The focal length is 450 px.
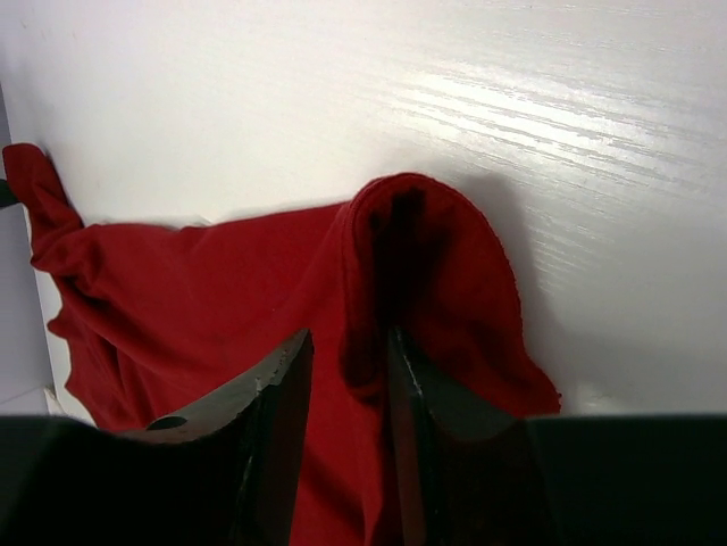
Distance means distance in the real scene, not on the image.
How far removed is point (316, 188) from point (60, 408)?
2.479 ft

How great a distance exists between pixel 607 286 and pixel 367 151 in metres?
0.10

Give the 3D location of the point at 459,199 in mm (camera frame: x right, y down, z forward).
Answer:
(29, -24, 138)

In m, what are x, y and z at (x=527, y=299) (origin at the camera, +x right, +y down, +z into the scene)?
(0.052, 0.008, 0.145)

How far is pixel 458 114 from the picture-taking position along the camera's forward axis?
0.15 meters

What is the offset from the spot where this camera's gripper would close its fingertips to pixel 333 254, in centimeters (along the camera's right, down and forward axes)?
(-0.8, -2.8, 3.4)

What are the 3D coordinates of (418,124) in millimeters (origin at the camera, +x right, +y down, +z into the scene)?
(18, -53, 157)

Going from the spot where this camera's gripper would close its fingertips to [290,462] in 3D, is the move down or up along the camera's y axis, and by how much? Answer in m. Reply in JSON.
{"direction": "down", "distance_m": 0.033}

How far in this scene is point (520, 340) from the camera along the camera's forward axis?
0.465 feet

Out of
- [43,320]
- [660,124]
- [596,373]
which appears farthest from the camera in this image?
[43,320]

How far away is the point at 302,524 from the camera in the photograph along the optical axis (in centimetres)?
23.5

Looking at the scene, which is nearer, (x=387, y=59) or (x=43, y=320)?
(x=387, y=59)

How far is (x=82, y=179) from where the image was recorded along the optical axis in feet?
1.34

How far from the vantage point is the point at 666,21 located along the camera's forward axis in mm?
106

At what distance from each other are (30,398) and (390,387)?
0.86 metres

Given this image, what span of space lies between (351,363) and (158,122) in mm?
228

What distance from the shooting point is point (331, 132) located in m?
0.19

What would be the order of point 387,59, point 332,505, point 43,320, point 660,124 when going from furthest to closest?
1. point 43,320
2. point 332,505
3. point 387,59
4. point 660,124

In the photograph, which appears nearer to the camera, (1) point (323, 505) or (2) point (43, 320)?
(1) point (323, 505)

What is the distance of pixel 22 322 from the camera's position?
2.248 feet

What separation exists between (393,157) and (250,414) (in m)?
0.11

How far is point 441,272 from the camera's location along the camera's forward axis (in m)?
0.15

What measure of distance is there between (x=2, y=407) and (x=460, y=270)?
886 mm

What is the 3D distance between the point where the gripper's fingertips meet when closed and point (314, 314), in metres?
0.06

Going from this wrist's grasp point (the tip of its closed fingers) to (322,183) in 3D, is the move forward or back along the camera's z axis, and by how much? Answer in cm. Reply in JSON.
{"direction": "forward", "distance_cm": 4.8}

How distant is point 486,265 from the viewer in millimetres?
141

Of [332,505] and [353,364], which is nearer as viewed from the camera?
[353,364]
